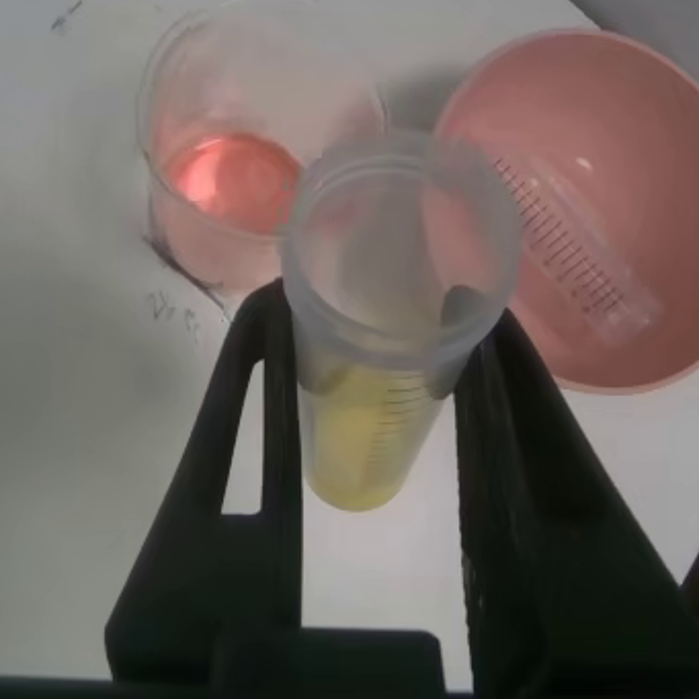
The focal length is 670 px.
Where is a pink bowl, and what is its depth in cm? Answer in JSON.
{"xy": [574, 103], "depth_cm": 30.1}
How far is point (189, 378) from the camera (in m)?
0.29
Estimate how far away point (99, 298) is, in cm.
29.0
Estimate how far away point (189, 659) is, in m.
0.07
